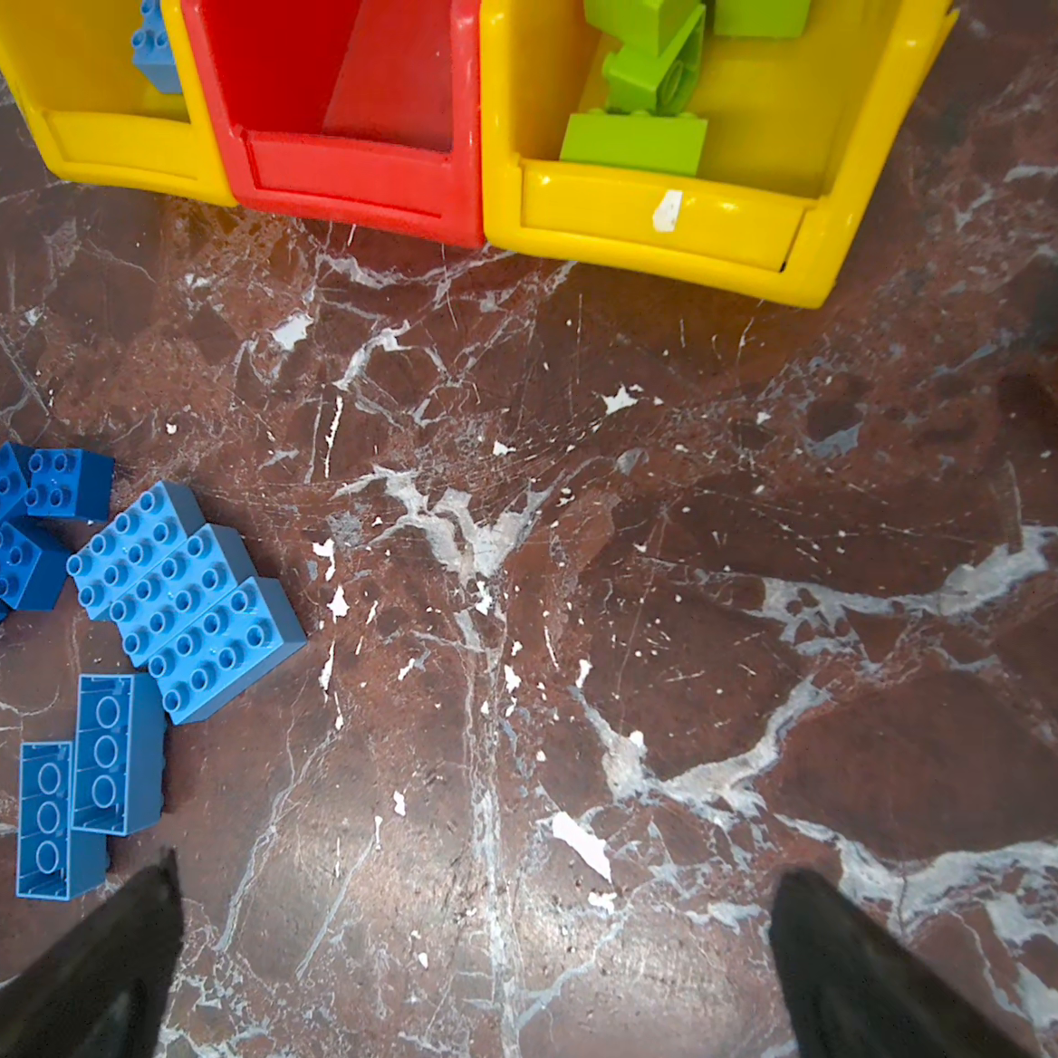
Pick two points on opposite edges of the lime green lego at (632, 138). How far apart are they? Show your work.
True size: about 4.7 cm
Opposite edges: (566, 130), (703, 147)
Size in pixels = sqrt((703 - 566)^2 + (147 - 130)^2) = 138 px
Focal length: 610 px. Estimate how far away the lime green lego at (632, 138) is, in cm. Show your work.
Depth = focal length * true size / size in pixels = 610 * 4.7 / 138 = 20.8 cm
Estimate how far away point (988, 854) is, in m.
0.19
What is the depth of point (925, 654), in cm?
20.1
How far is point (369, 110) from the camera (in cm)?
28.6
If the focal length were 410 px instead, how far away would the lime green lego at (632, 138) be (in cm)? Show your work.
Depth = focal length * true size / size in pixels = 410 * 4.7 / 138 = 14.0 cm
